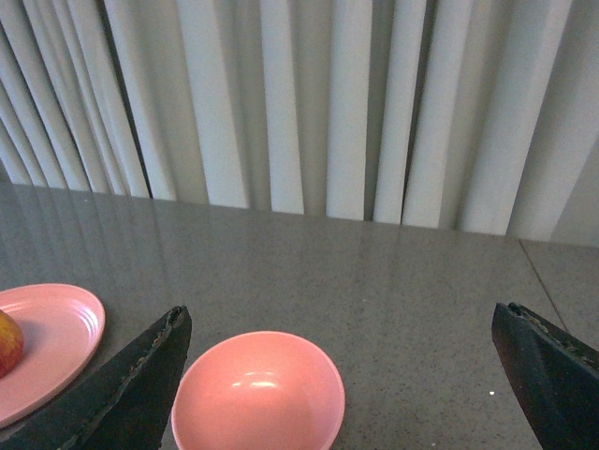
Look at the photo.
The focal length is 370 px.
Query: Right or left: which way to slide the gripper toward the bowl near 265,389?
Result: left
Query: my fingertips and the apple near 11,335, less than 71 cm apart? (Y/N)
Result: Y
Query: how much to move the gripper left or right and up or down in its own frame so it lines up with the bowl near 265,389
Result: 4 cm to the left / 25 cm down
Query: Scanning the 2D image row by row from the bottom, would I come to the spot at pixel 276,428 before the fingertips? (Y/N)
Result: Y
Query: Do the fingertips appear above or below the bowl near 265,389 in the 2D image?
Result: above
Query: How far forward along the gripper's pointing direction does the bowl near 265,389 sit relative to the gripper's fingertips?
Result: 16 cm
